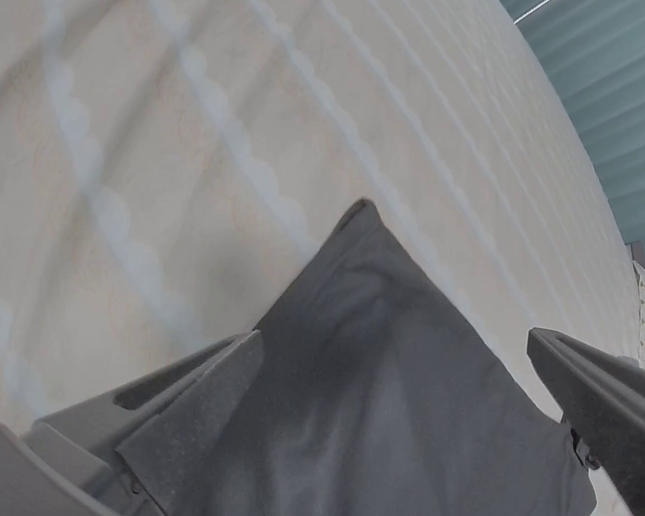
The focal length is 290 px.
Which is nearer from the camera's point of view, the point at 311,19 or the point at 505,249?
the point at 311,19

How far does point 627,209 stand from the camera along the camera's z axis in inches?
35.50

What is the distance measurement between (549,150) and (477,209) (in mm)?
379

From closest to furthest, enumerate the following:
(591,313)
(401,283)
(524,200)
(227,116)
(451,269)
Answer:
1. (227,116)
2. (401,283)
3. (451,269)
4. (524,200)
5. (591,313)

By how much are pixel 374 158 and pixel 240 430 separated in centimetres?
18.4

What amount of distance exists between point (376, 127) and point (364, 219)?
3.28 inches

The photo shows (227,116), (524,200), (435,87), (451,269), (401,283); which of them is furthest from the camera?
(524,200)

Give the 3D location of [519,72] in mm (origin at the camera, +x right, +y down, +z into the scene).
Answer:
(434, -409, 460)

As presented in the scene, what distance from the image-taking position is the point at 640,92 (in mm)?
574

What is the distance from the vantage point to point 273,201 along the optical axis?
6.30 inches

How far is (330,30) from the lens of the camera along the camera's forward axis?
0.197 m

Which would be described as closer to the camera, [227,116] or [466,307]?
[227,116]

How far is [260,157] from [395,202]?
0.100 metres

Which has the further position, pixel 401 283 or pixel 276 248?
pixel 401 283

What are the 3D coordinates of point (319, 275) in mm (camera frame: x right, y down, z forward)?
(-2, 9, 161)

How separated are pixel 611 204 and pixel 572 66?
721mm

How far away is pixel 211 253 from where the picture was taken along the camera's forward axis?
14.2 cm

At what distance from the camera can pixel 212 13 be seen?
14.8cm

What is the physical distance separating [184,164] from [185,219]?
0.028 m

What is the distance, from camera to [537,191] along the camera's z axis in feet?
1.134

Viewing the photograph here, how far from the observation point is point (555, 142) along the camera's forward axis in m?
0.475

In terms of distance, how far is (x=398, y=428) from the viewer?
0.558ft

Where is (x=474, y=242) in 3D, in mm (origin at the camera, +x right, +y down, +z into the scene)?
(139, -10, 242)
